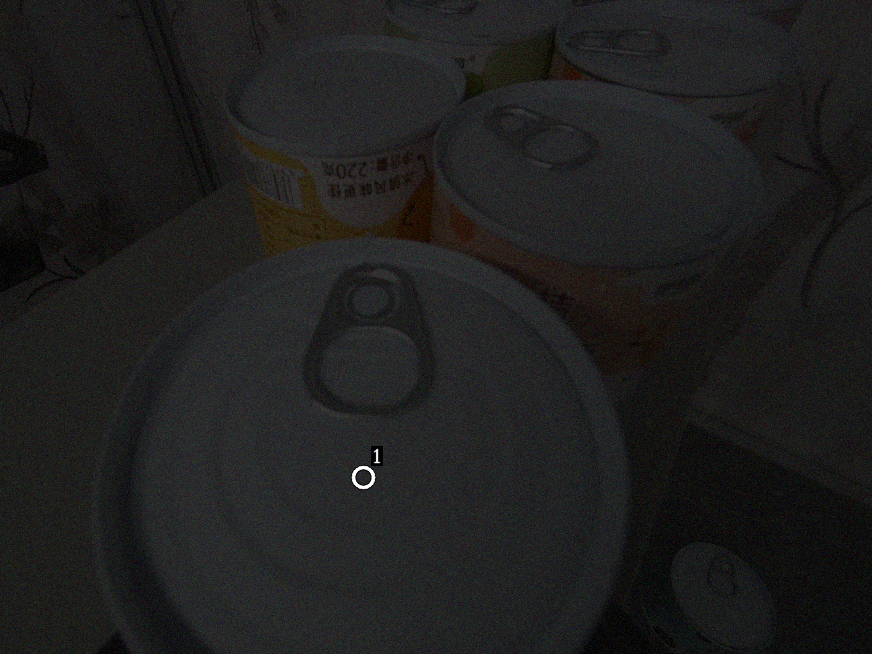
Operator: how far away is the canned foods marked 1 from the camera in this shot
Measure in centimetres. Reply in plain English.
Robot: Roughly 6.3 centimetres.
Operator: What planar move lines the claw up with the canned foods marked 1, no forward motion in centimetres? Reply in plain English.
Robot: 0.1 centimetres left and 4.2 centimetres up should do it.
